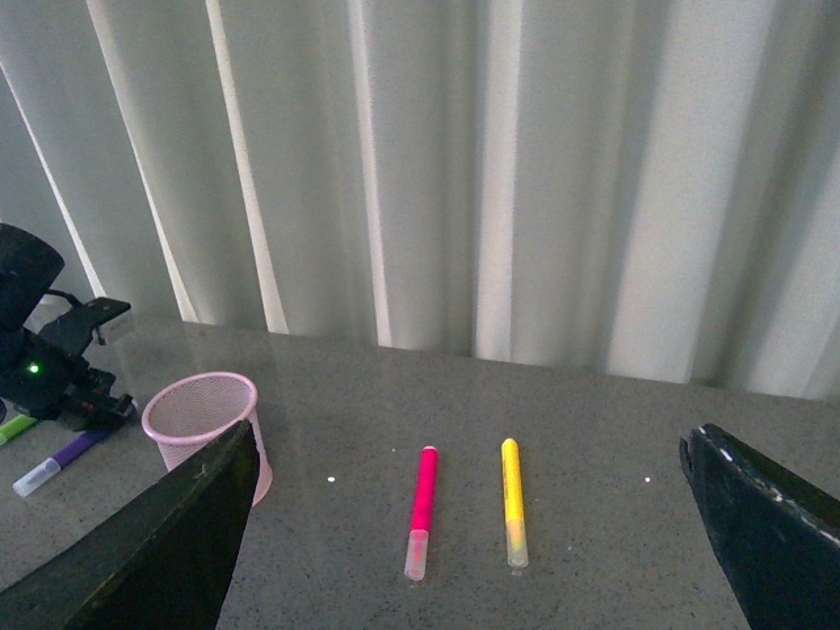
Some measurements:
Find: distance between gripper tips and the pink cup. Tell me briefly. Close to 43.7 centimetres.
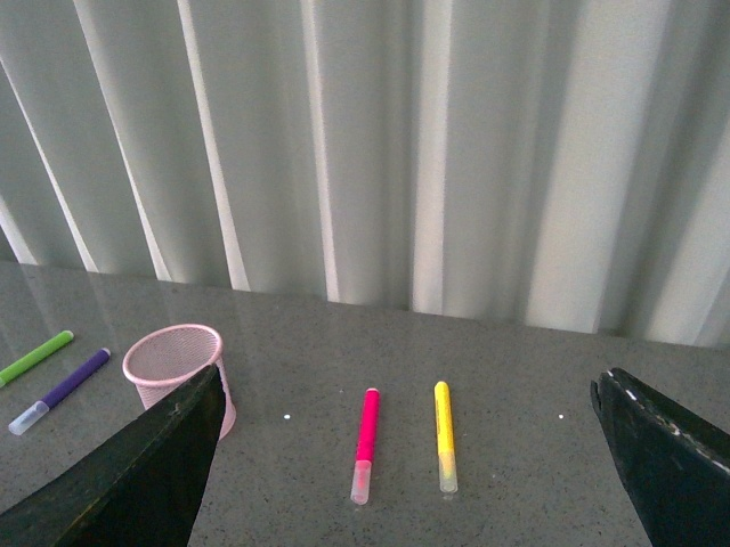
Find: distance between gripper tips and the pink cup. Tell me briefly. Close to 43.5 centimetres.
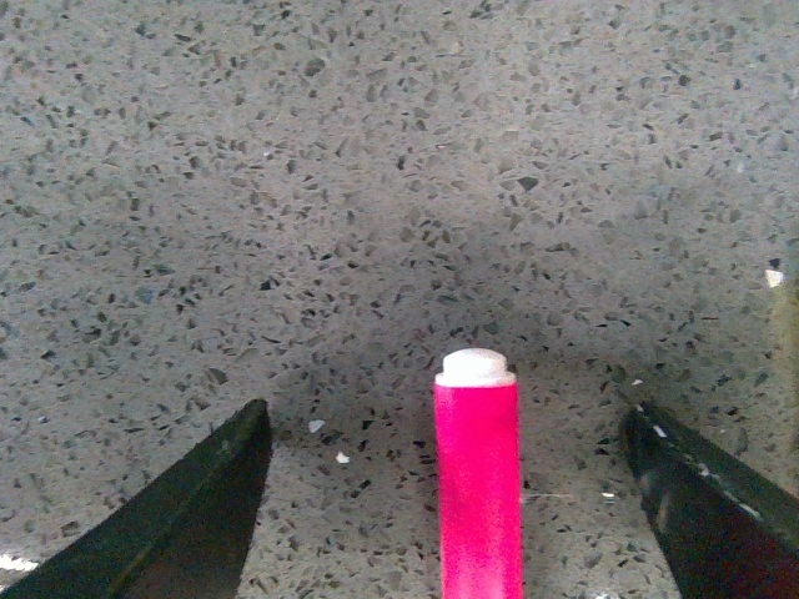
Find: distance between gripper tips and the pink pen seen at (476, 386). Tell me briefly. Close to 1.5 centimetres.
